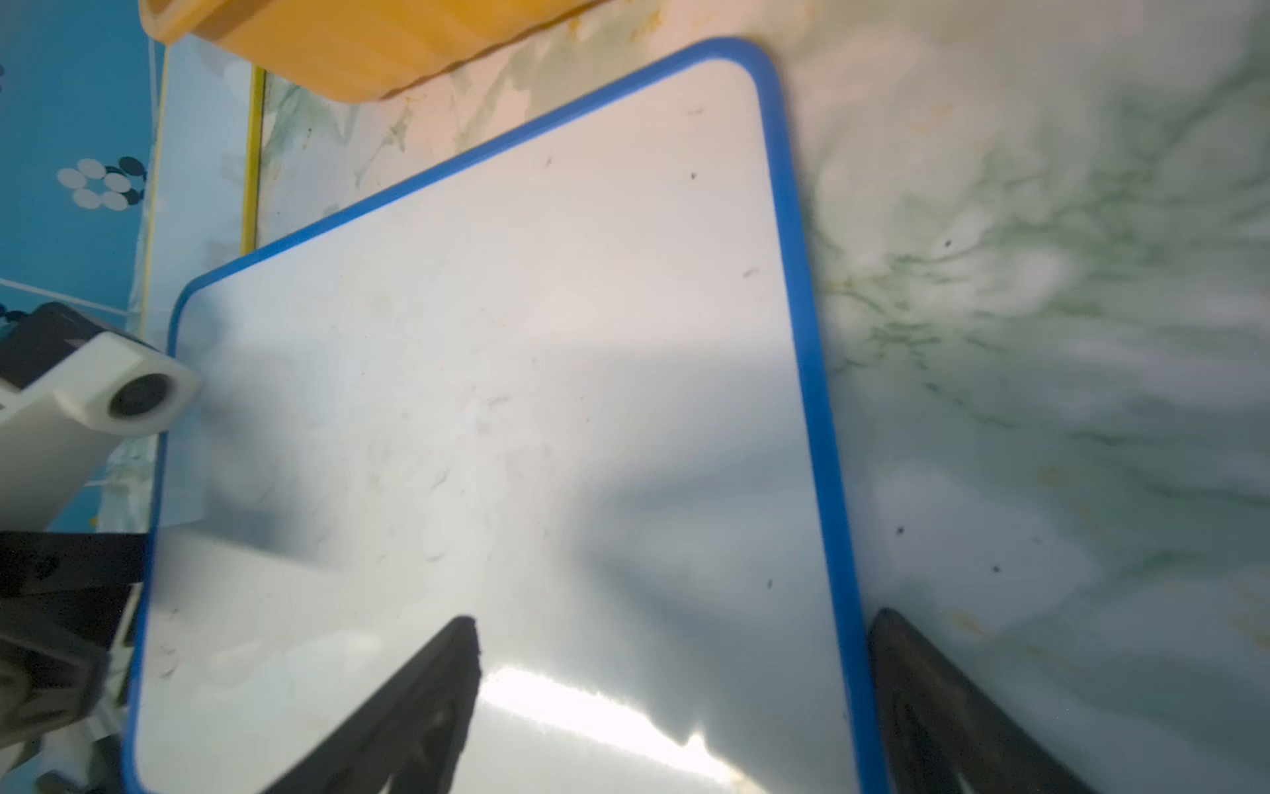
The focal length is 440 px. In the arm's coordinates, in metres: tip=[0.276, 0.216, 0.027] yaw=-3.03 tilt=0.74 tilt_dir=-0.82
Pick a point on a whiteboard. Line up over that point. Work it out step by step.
Whiteboard: pixel (509, 423)
Going straight down, the gripper lands at: (696, 609)
Error right in the image ≈ -0.063 m
Error up in the image ≈ 0.045 m
Image right, in the arm's axes = (cos(yaw), sin(yaw)) = (cos(-3.03), sin(-3.03)) = (-0.994, -0.111)
Image up, in the arm's axes = (-sin(yaw), cos(yaw)) = (0.111, -0.994)
Move = error right · image right + error up · image up = -0.063 · (-0.994, -0.111) + 0.045 · (0.111, -0.994) = (0.068, -0.038) m
New position = tip + move = (0.276, 0.216) + (0.068, -0.038) = (0.344, 0.178) m
Length of the move = √(0.068² + (-0.038)²) = 0.078 m
Lined up before the move (within 0.02 m)? 0.078 ≥ 0.02, so no
